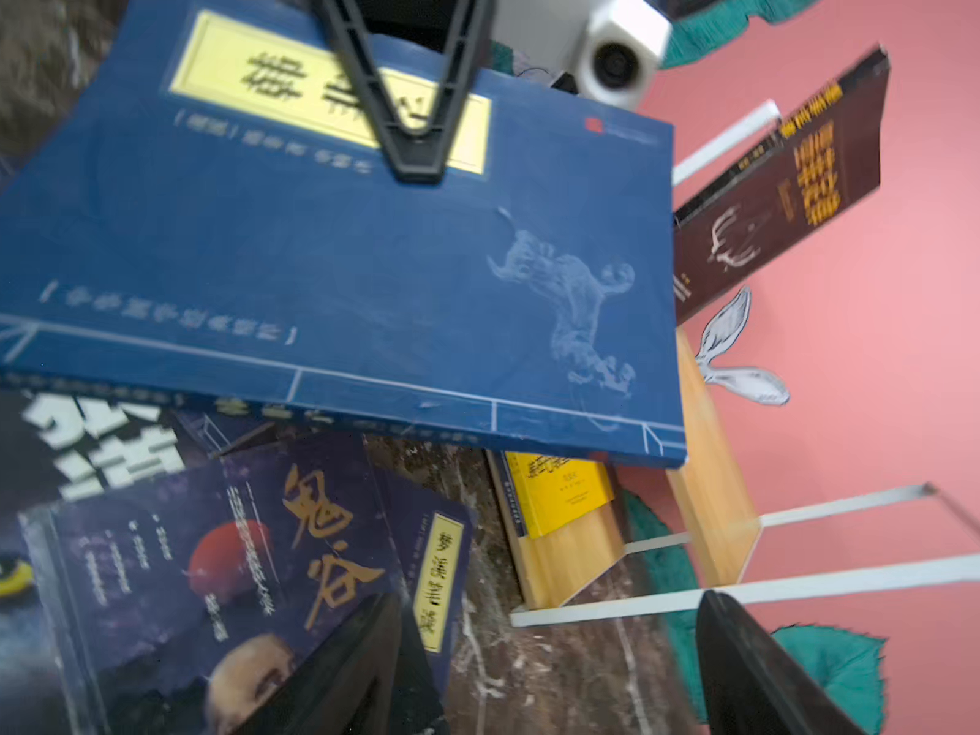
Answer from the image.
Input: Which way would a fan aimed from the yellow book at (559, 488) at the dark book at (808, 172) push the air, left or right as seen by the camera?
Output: right
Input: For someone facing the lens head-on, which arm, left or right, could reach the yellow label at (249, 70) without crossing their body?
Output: right
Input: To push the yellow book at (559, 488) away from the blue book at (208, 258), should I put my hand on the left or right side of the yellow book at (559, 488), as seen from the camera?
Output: left
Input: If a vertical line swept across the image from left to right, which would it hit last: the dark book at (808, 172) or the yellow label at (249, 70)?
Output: the dark book
